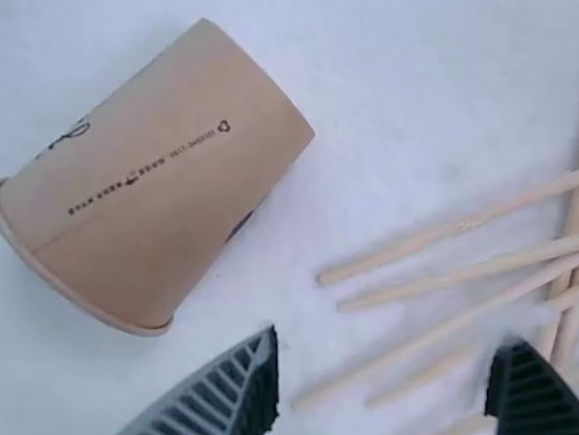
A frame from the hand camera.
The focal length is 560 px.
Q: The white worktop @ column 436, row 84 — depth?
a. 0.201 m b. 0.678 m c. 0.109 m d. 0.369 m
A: a
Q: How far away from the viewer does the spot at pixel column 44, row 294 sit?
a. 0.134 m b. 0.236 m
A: b
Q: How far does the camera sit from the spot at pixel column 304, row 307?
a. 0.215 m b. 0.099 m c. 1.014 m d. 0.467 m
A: a
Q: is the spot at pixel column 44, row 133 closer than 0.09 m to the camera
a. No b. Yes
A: a
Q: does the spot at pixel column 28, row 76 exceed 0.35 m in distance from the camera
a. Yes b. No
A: b
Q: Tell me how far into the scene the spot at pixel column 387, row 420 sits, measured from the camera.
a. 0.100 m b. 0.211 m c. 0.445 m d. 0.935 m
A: b
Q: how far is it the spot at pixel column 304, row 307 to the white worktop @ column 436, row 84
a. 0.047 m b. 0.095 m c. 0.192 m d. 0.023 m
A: b
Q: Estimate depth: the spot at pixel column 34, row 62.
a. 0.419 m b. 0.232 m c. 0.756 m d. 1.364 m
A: b
